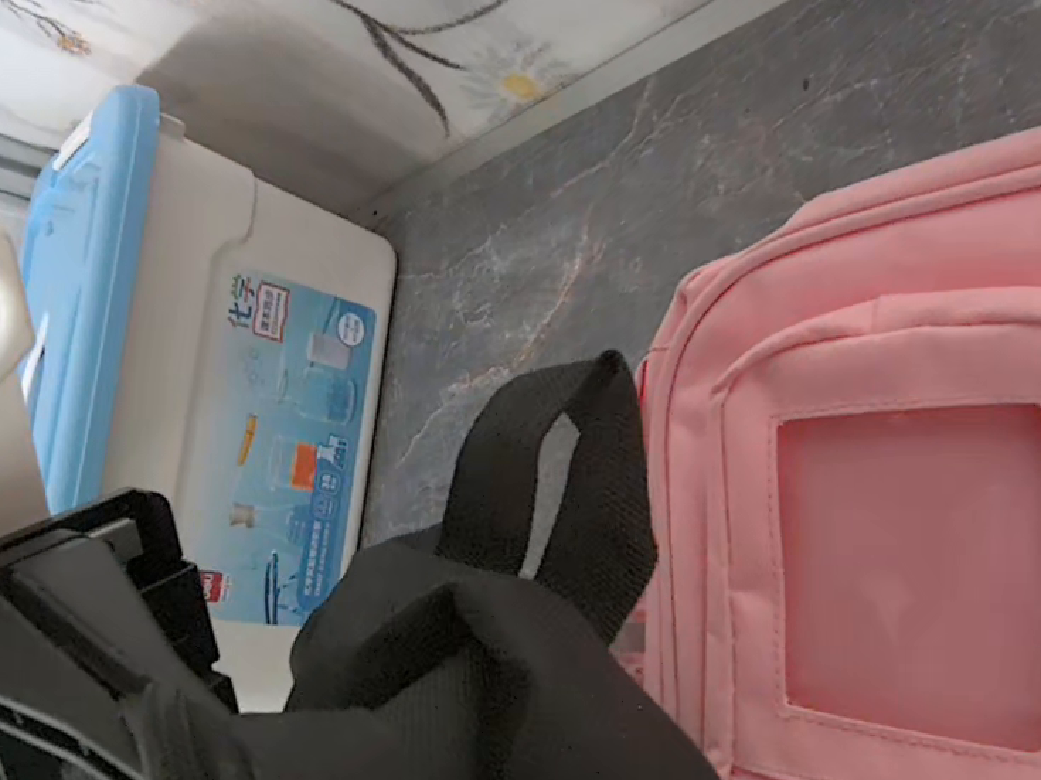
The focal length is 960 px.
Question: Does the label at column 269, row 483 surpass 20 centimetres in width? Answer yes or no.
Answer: No

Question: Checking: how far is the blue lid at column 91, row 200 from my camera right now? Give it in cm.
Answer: Around 50.6 centimetres

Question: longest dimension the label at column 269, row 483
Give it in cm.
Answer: Around 18.6 centimetres

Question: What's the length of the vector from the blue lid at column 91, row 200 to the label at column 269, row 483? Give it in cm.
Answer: Around 17.1 centimetres

